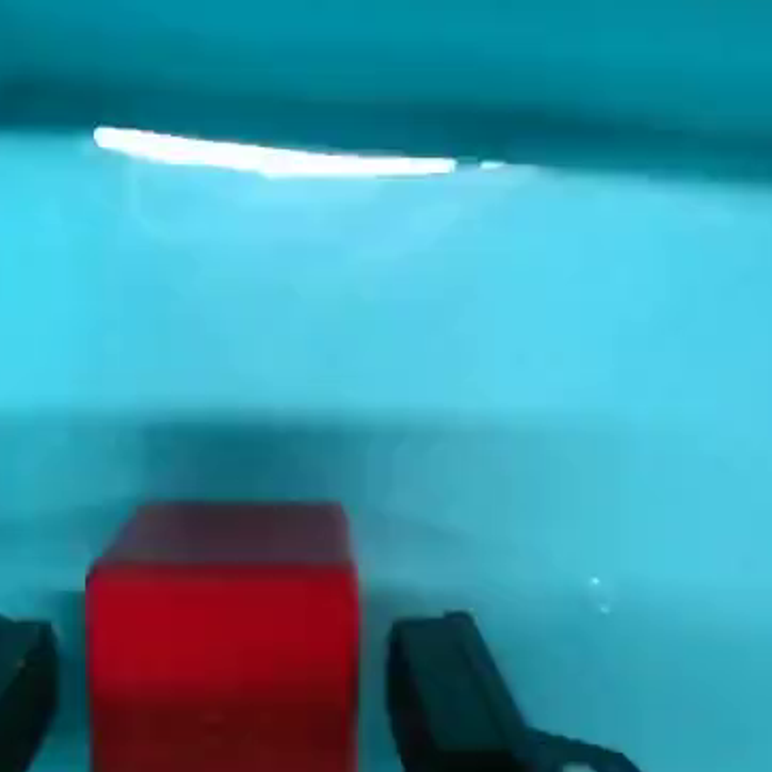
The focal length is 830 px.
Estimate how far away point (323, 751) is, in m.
0.148
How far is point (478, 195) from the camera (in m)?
0.188
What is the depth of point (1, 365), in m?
0.194
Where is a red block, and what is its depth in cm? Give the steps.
Pixel: (224, 732)
Endpoints: (86, 663), (357, 663)
Size in pixels = 357 - 86 = 271 px
True size: about 4.8 cm
Depth = focal length * true size / size in pixels = 830 * 4.8 / 271 = 14.7 cm
